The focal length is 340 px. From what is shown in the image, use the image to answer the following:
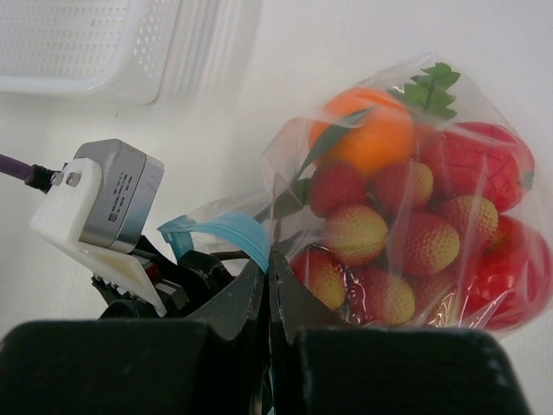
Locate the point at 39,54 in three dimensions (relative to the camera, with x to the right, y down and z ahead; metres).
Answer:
(-0.292, -0.192, 0.412)

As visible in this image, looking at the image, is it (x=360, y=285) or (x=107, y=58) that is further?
(x=107, y=58)

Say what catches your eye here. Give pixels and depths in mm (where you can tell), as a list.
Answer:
- zip-top bag (406,199): 229 mm
- teal zip strip (220,229)

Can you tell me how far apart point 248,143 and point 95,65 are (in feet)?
0.710

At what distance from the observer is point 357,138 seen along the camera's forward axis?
246 mm

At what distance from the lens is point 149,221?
348 mm

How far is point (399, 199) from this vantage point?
0.229 meters

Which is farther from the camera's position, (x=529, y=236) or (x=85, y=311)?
(x=85, y=311)

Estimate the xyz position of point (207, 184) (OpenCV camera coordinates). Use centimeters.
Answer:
(-6.9, -2.6, 34.1)

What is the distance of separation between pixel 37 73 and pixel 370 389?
1.691ft

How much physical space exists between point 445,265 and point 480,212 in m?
0.046

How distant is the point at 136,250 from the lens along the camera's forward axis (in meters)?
0.175

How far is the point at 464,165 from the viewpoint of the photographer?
23.6 centimetres

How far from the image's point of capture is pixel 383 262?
0.218 meters

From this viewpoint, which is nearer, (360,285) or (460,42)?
(360,285)

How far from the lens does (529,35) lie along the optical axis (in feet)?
0.981

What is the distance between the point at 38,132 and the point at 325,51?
1.129 ft

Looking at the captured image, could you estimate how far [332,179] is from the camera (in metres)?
0.242
